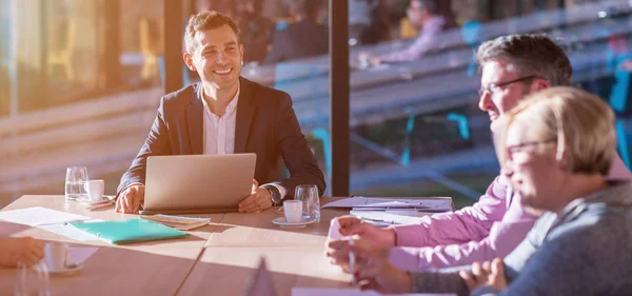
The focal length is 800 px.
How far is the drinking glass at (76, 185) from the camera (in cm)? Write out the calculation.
Opposite edges: (75, 166), (75, 200)
Real span ≈ 14.2 cm
Span in the image = 200 - 166 = 34 px
Depth = focal length * real span / span in the image = 800 * 14.2 / 34 = 334.1 cm
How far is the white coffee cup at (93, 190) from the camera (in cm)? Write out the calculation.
Opposite edges: (94, 179), (94, 202)
Real span ≈ 9.1 cm
Span in the image = 202 - 179 = 23 px
Depth = focal length * real span / span in the image = 800 * 9.1 / 23 = 316.5 cm
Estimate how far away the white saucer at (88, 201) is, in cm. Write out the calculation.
Opposite edges: (75, 200), (111, 199)
Real span ≈ 14.7 cm
Span in the image = sqrt((111 - 75)^2 + (200 - 199)^2) = 36 px
Depth = focal length * real span / span in the image = 800 * 14.7 / 36 = 326.7 cm
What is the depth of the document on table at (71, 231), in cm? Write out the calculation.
Opposite edges: (37, 227), (98, 239)
Real span ≈ 20.4 cm
Span in the image = sqrt((98 - 37)^2 + (239 - 227)^2) = 62 px
Depth = focal length * real span / span in the image = 800 * 20.4 / 62 = 263.2 cm
